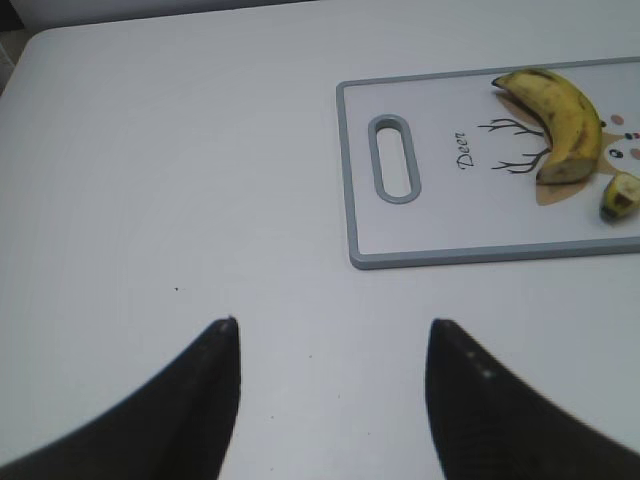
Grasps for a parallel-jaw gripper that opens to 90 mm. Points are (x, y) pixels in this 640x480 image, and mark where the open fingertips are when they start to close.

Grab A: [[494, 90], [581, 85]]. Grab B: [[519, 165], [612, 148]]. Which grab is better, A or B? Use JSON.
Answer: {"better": "B", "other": "slips"}

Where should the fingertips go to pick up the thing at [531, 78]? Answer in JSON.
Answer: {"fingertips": [[516, 129], [617, 132]]}

